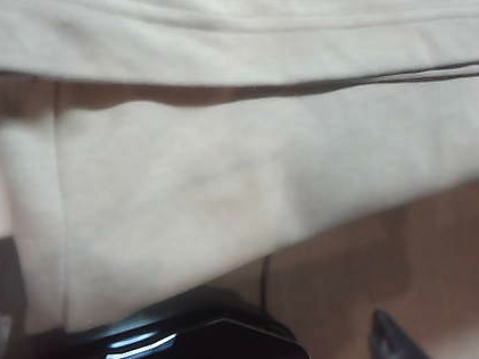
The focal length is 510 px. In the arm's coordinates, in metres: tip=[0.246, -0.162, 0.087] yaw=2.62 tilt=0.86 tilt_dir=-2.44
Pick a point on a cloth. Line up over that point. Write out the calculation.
Cloth: pixel (242, 48)
Spot straight below the gripper: (123, 307)
Gap right in the picture ≈ 0.033 m
Gap up in the picture ≈ 0.085 m
Picture right, in the arm's axes = (cos(yaw), sin(yaw)) = (cos(2.62), sin(2.62)) = (-0.867, 0.498)
Picture up, in the arm's axes = (-sin(yaw), cos(yaw)) = (-0.498, -0.867)
Move = gap right · picture right + gap up · picture up = 0.033 · (-0.867, 0.498) + 0.085 · (-0.498, -0.867) = (-0.071, -0.057) m
New position = tip + move = (0.246, -0.162) + (-0.071, -0.057) = (0.175, -0.219) m
Length of the move = √((-0.071)² + (-0.057)²) = 0.091 m
Lined up to begin with (within 0.02 m)? 0.091 ≥ 0.02, so no
